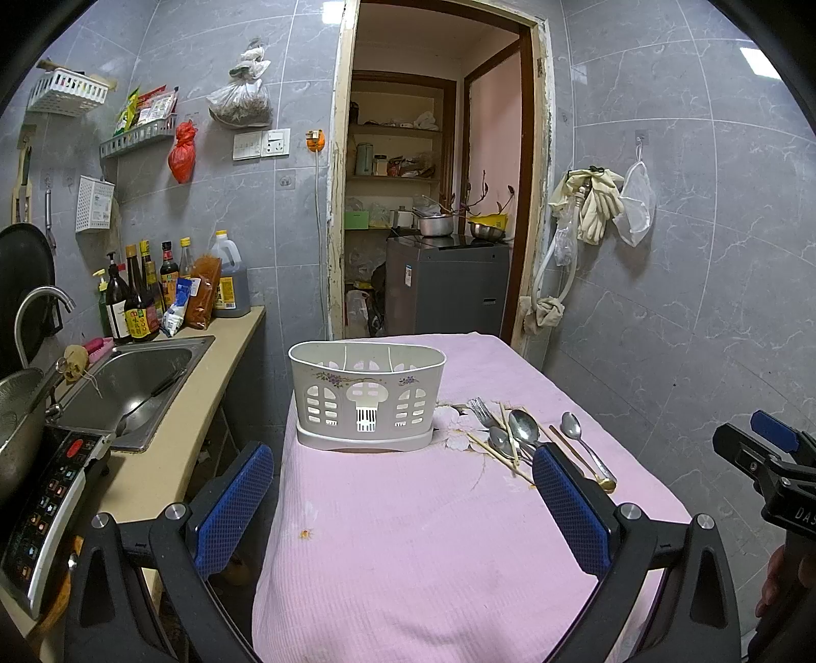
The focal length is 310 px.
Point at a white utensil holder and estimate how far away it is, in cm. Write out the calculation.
Location: (358, 394)
Edge pixels: (295, 395), (437, 396)
Size in the image = sqrt((437 - 295)^2 + (396 - 395)^2) = 142 px
Physical size ≈ 17.4 cm
Depth = focal length * physical size / size in the image = 310 * 17.4 / 142 = 38.0 cm
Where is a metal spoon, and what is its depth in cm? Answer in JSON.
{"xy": [570, 427], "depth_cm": 41.9}
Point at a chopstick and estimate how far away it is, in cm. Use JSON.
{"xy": [472, 436], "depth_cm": 42.7}
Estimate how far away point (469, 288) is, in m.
1.453
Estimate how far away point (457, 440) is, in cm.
42.2
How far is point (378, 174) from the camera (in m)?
1.921
